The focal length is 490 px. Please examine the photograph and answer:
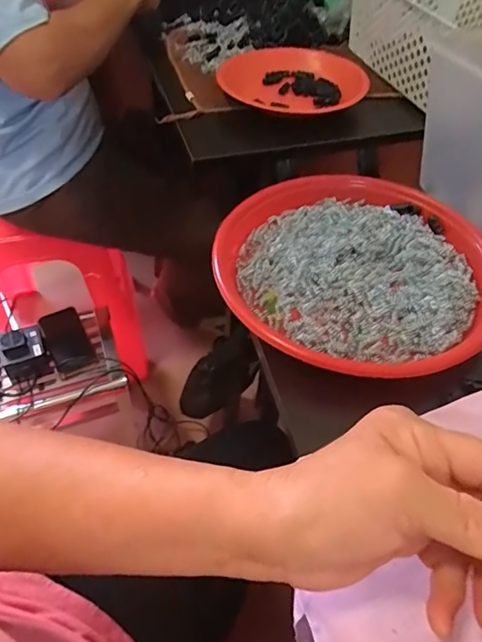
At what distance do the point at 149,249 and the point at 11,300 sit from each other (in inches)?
26.00

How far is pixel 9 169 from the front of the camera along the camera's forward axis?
0.806 meters

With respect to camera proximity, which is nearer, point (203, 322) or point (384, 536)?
point (384, 536)

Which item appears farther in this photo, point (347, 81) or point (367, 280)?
point (347, 81)

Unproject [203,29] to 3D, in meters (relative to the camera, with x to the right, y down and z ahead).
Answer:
(-0.062, -0.475, 0.797)

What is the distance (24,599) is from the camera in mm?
384

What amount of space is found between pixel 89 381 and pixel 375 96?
659 millimetres

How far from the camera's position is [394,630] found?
0.828 ft

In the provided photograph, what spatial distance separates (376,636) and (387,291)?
25.1 centimetres

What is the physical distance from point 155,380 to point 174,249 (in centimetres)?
39.3

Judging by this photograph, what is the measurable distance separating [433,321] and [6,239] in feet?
2.608

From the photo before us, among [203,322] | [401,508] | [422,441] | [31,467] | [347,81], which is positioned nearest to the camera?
[401,508]

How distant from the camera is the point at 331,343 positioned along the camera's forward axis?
0.372 meters

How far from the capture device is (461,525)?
0.201 metres

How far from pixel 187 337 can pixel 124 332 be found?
252 mm

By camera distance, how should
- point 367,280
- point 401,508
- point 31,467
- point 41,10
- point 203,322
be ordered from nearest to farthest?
point 401,508 → point 31,467 → point 367,280 → point 41,10 → point 203,322

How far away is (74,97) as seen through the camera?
2.782 feet

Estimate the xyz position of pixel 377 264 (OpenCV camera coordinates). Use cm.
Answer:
(12.0, -5.0, 42.9)

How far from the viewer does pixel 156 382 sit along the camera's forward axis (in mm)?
1244

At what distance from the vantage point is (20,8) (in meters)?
0.572

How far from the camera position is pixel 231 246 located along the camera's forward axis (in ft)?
1.455

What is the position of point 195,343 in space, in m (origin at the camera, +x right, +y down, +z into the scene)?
(-0.125, 0.063, 1.340)

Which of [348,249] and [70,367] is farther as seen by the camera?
[70,367]
